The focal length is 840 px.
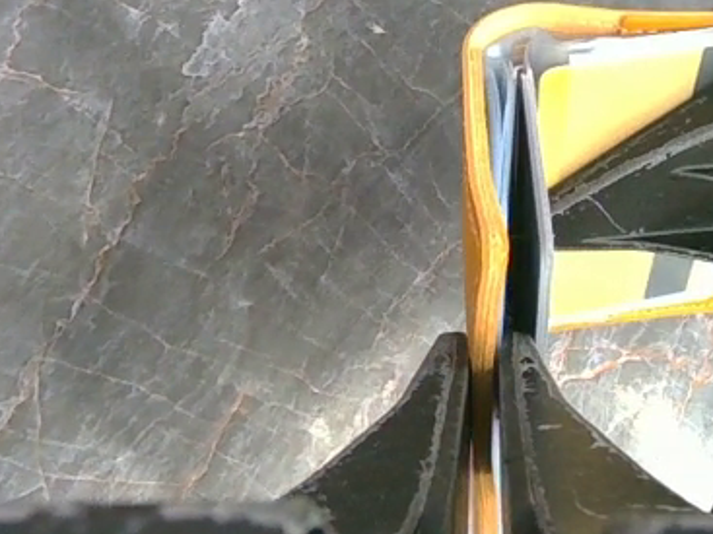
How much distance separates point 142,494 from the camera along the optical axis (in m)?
0.222

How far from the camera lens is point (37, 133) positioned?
214 millimetres

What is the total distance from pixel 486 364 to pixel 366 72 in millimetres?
147

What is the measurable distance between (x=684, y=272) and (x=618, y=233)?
0.119ft

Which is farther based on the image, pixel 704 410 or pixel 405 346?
pixel 704 410

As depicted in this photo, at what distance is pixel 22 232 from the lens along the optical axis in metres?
0.211

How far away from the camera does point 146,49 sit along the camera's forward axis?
0.741ft

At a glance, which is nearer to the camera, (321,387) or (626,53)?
(626,53)

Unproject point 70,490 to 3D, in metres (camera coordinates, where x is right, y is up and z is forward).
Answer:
(-0.066, -0.053, 0.214)

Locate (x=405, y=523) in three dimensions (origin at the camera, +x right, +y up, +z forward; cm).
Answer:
(0.4, -2.2, 7.3)

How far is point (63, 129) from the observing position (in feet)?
0.709

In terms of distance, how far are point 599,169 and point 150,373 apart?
123 millimetres

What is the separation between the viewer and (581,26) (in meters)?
0.163

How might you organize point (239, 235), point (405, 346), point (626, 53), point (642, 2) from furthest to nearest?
point (642, 2), point (405, 346), point (239, 235), point (626, 53)

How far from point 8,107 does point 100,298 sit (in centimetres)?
4.9

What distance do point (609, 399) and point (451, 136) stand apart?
0.364 feet

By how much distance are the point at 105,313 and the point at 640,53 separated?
0.464 ft

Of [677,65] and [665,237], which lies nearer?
[677,65]

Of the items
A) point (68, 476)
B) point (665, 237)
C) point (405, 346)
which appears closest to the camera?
point (665, 237)

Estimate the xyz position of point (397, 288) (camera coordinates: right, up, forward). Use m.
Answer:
(0.013, -0.006, 0.257)

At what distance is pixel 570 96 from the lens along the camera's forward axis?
166 mm

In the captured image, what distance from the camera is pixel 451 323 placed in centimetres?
26.5

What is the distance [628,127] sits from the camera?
0.175 meters
